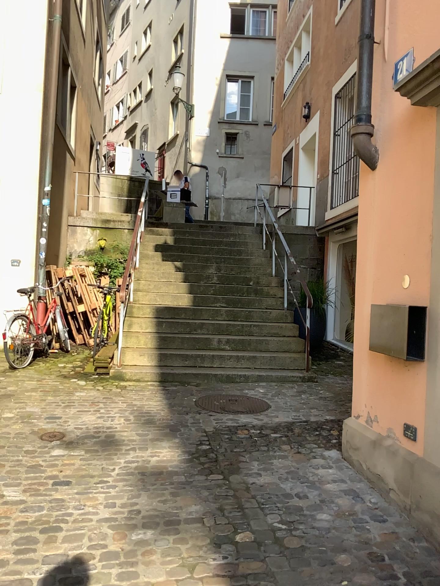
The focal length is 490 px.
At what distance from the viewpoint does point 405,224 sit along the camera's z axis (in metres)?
2.78

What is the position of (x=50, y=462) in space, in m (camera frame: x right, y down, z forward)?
(-1.09, 1.09, 3.11)

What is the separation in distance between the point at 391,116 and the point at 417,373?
1.52 meters

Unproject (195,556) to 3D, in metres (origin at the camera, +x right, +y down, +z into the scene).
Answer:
(-0.12, 1.19, 2.17)

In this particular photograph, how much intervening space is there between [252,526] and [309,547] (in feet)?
0.99

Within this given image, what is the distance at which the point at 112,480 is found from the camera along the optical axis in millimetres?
2873

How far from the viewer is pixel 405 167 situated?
278 cm

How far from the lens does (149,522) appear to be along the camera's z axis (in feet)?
8.00

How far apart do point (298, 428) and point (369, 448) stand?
962 millimetres

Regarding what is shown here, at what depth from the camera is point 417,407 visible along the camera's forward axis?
257 cm

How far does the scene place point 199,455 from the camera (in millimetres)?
3303

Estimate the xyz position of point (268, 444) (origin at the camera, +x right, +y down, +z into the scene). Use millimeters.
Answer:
(343, 1113, 3541)

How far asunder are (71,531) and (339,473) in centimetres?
164

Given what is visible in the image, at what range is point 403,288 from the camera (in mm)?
2781

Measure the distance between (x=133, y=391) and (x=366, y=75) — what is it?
3.43 metres

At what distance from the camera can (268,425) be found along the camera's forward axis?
3941 mm

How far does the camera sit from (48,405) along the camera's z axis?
170 inches
